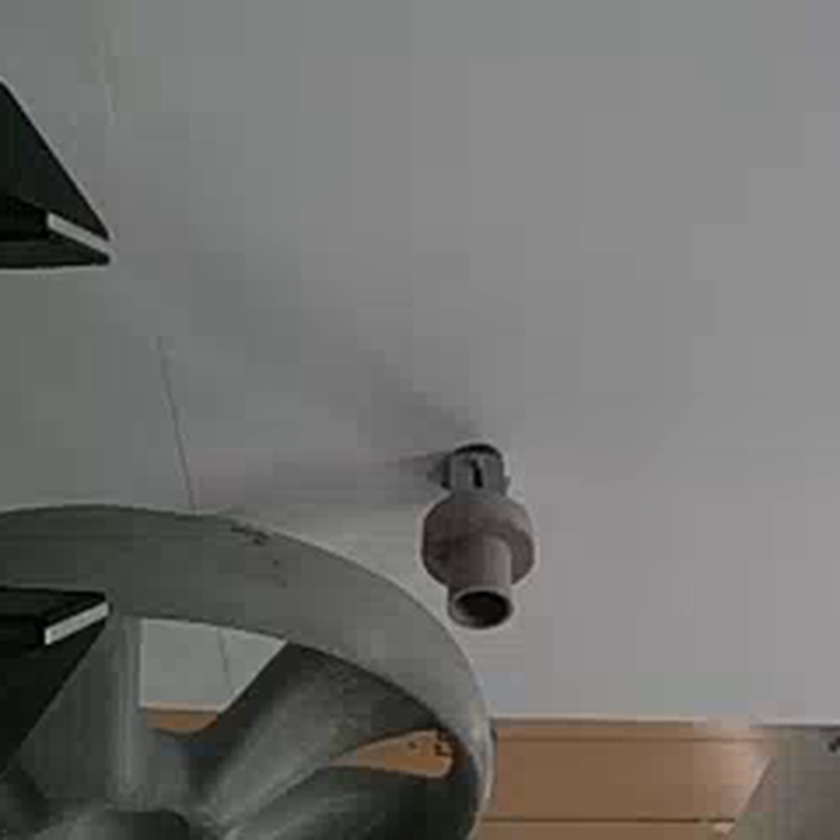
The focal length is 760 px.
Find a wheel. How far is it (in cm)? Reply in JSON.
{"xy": [351, 607], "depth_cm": 24.6}
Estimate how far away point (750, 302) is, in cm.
45.0
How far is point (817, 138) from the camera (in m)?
0.398
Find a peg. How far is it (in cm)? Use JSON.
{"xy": [477, 540], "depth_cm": 43.6}
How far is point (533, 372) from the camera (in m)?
0.477
